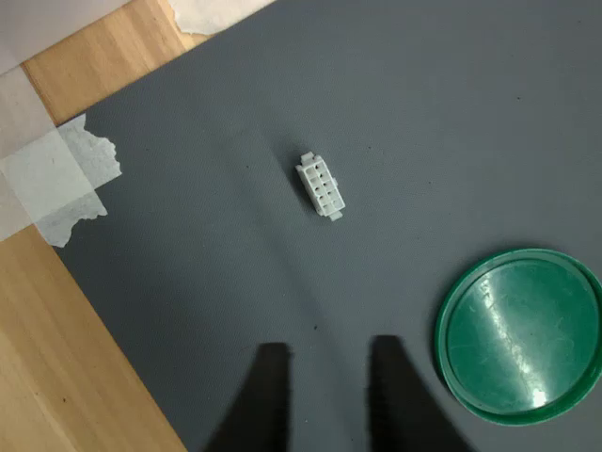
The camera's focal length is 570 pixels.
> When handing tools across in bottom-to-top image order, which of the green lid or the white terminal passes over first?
the green lid
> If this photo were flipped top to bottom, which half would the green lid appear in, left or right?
right
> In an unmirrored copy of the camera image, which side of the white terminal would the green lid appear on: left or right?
right
